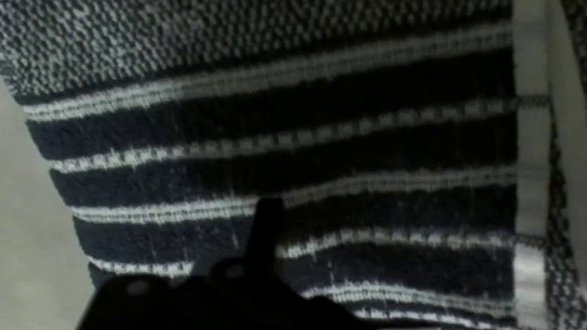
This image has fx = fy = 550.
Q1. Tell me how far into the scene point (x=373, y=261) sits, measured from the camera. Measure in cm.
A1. Around 16.5 cm

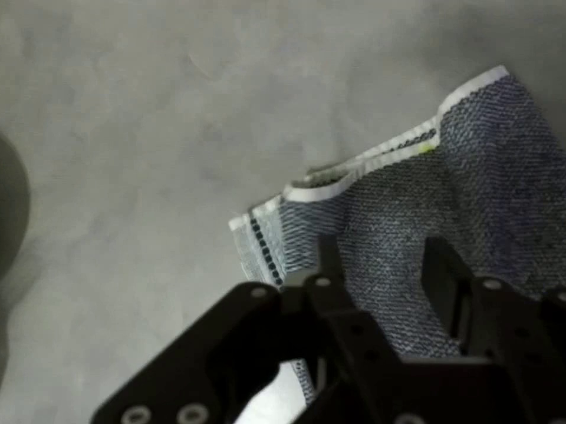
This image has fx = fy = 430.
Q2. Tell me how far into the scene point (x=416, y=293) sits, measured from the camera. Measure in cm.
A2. Around 29.3 cm

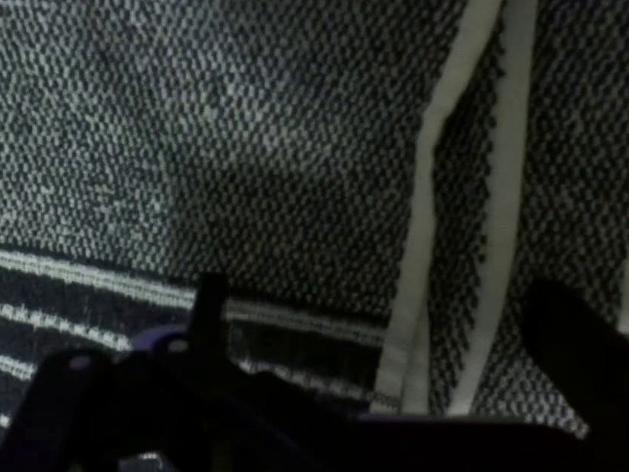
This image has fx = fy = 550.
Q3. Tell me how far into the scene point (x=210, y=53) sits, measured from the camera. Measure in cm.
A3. Around 15.7 cm

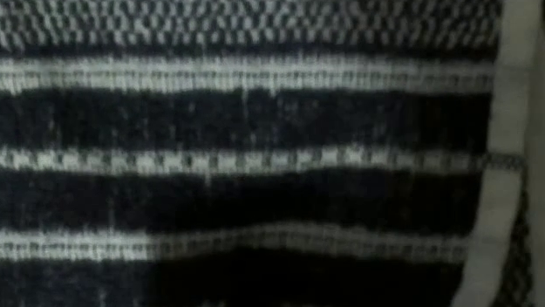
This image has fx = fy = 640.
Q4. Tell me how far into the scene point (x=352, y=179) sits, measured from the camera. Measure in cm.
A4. Around 14.5 cm

